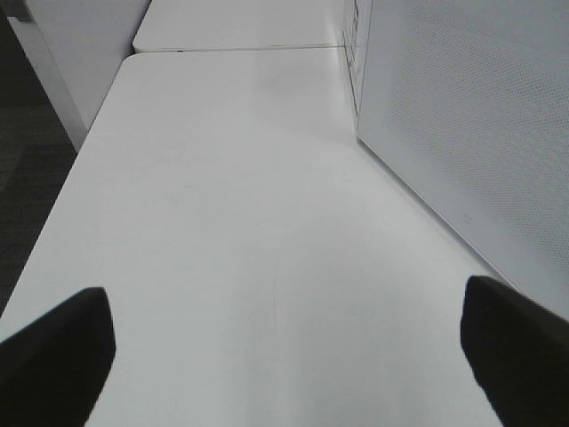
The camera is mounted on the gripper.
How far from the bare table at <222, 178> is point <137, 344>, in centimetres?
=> approximately 20.2 cm
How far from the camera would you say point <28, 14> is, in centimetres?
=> approximately 45.1 cm
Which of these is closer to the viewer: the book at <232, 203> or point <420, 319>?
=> There isn't a book in this view.
